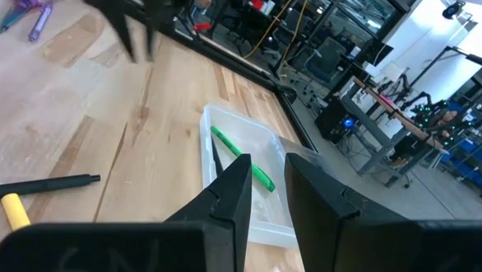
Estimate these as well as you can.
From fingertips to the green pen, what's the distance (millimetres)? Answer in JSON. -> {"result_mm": 275}
